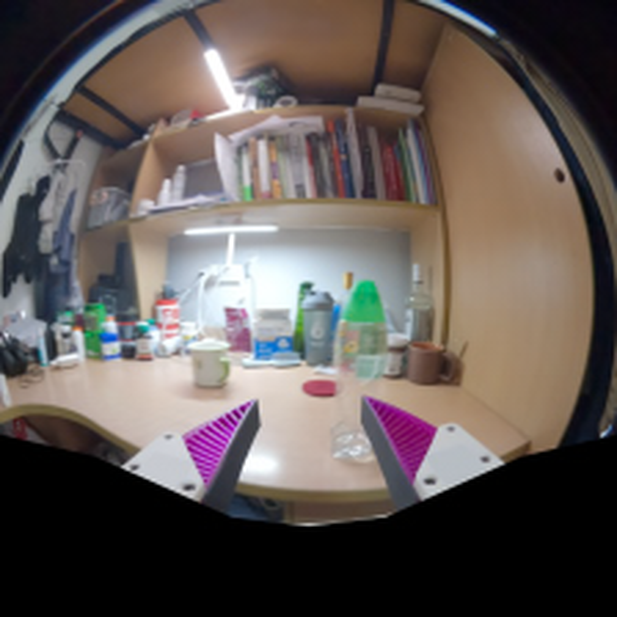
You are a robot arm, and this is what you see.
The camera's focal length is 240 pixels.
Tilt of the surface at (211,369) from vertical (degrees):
5
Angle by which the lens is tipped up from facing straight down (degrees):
87
